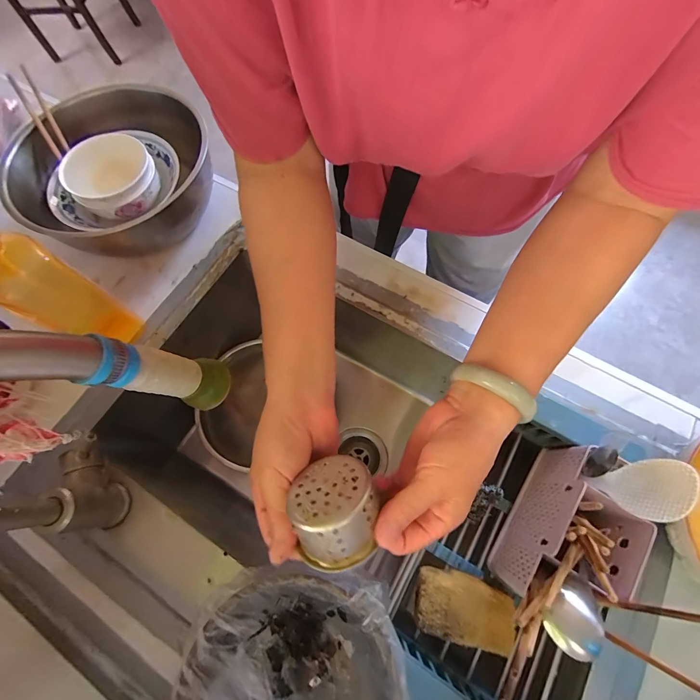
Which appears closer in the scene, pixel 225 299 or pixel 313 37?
pixel 313 37

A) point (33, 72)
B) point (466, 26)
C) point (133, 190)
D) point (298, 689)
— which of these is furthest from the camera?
point (33, 72)

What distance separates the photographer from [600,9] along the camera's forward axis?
0.167m

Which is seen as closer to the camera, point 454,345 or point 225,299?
point 454,345

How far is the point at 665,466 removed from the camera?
0.330 meters

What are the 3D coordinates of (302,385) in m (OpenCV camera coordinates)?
(-0.039, 0.030, 0.280)

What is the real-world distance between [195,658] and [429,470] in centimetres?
29.2

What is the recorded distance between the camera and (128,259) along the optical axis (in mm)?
528

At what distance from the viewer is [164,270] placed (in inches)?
20.73

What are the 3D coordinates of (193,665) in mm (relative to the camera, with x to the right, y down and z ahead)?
(-144, 290, 312)

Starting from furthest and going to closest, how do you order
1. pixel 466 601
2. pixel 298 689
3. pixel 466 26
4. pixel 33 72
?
pixel 33 72
pixel 466 601
pixel 298 689
pixel 466 26

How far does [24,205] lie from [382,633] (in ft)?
2.249

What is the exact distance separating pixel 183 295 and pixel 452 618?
551 millimetres

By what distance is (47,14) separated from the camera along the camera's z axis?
149.9 centimetres

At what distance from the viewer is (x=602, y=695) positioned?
337 millimetres

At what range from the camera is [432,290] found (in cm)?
51.5

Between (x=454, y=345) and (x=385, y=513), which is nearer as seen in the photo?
(x=385, y=513)

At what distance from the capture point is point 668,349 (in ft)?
3.928

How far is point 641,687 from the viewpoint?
34.2cm

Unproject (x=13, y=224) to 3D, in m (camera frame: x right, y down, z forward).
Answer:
(-0.586, -0.219, 0.590)

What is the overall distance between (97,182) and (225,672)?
614 mm

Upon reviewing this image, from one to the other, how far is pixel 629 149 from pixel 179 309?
0.529 meters

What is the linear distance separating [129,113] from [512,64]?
57.9cm
